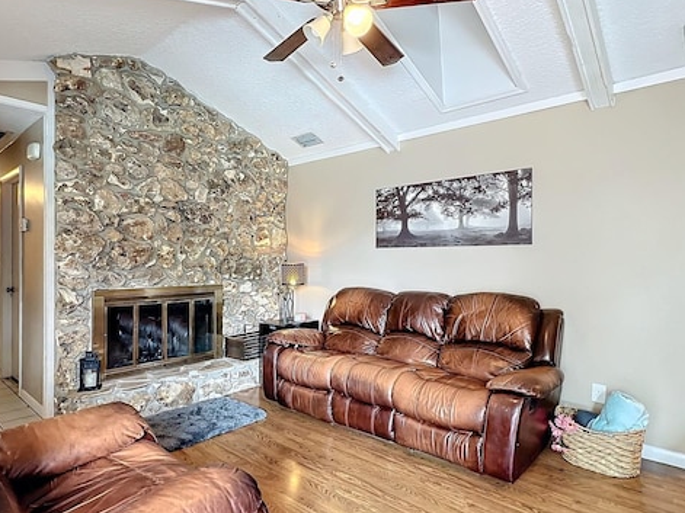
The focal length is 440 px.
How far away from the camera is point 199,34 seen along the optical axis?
339 cm

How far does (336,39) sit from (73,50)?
2.24 meters

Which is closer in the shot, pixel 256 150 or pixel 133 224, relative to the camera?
pixel 133 224

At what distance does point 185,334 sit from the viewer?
13.9 feet

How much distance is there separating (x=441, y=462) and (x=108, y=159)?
342 centimetres

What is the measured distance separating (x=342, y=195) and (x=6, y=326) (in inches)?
146

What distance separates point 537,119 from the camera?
3.43 m

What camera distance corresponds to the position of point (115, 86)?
12.0 ft

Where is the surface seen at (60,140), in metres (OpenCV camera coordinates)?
(-2.18, -0.89, 3.33)

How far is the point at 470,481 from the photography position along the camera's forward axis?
2.58 m

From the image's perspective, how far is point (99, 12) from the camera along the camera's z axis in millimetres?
2892

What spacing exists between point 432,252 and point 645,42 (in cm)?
200

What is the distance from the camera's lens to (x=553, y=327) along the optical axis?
3095mm

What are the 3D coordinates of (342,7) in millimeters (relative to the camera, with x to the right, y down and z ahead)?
(-5, -1177, 2122)

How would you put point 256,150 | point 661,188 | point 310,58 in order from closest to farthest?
1. point 661,188
2. point 310,58
3. point 256,150

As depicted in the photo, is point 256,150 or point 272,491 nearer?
point 272,491

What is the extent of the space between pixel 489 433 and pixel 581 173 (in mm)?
1936

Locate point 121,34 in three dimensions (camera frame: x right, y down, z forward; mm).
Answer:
(-1667, -1672, 3283)

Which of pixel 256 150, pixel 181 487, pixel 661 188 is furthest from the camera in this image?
pixel 256 150

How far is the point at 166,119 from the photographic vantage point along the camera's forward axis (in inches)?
159

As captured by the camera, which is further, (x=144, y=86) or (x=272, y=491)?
(x=144, y=86)

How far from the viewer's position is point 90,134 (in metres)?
3.51

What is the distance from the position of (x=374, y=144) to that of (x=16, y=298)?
3.76m
